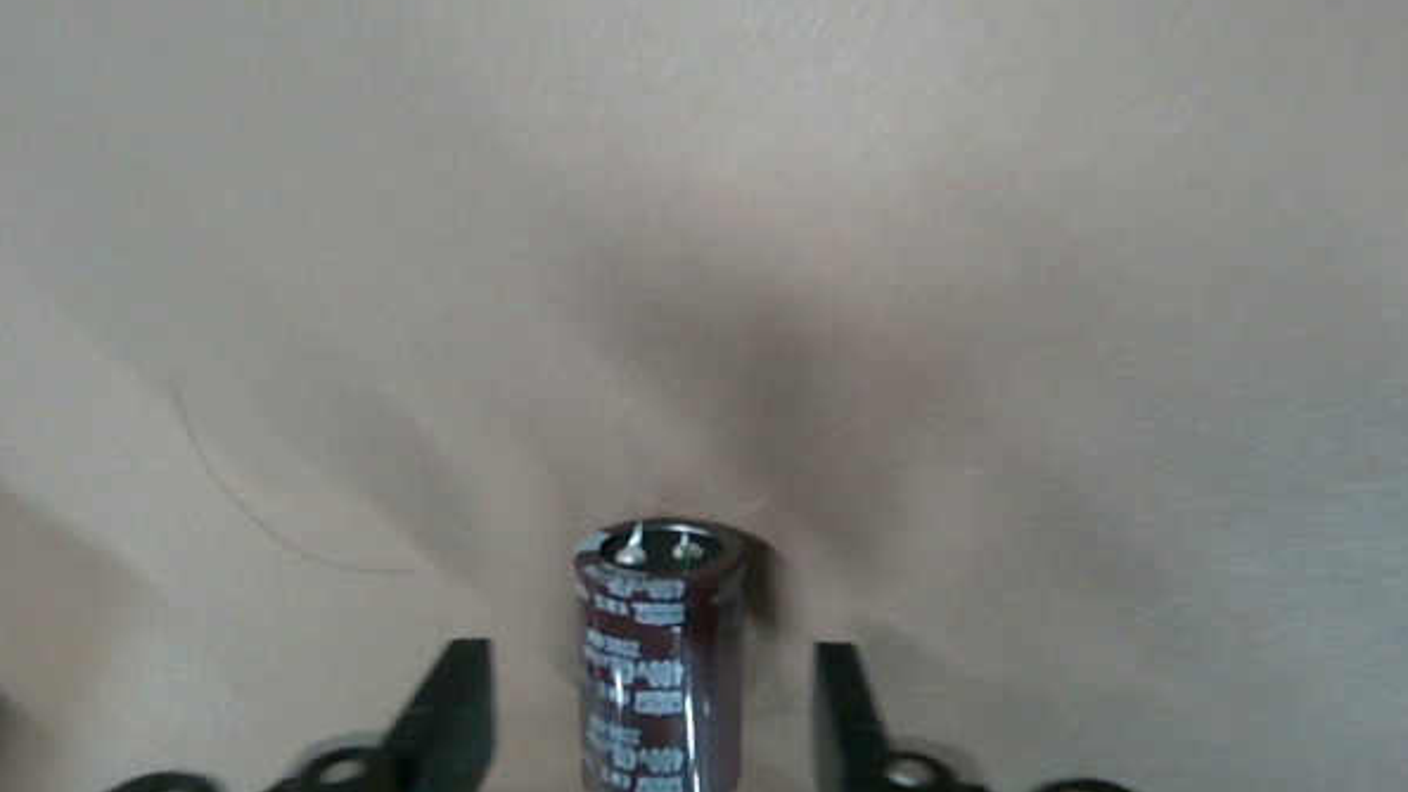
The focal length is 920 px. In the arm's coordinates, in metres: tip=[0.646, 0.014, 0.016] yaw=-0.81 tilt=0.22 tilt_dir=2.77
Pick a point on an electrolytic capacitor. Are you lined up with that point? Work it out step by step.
Electrolytic capacitor: pixel (657, 672)
Spot straight below the gripper: (649, 718)
Offset right in the picture ~ 0.005 m
Offset up in the picture ~ 0.015 m
Picture right, in the arm's axes = (cos(yaw), sin(yaw)) = (cos(-0.81), sin(-0.81)) = (0.689, -0.724)
Picture up, in the arm's axes = (-sin(yaw), cos(yaw)) = (0.724, 0.689)
Move = offset right * picture right + offset up * picture up = 0.005 * (0.689, -0.724) + 0.015 * (0.724, 0.689) = (0.014, 0.007) m
Goal = tip + move = (0.646, 0.014) + (0.014, 0.007) = (0.660, 0.021) m
Distance to move = sqrt(0.014**2 + 0.007**2) = 0.016 m
Lined up (within 0.02 m)? 0.016 < 0.02, so yes
